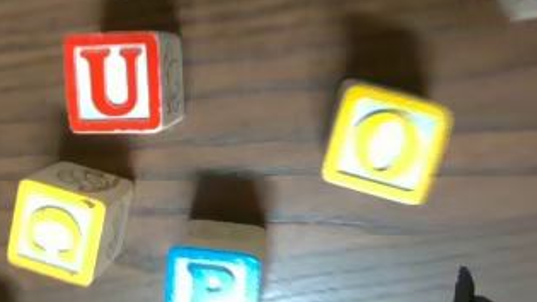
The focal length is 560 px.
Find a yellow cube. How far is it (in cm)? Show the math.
Position in the image: (391, 128)
Edge pixels: (333, 129), (440, 157)
Apparent span = √((440 - 333)² + (157 - 129)²) = 111 px
Actual span ≈ 3.1 cm
Distance = focal length · actual span / apparent span = 560 · 3.1 / 111 = 15.6 cm
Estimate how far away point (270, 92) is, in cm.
19.1
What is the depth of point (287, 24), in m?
0.186
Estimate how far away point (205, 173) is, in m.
0.200
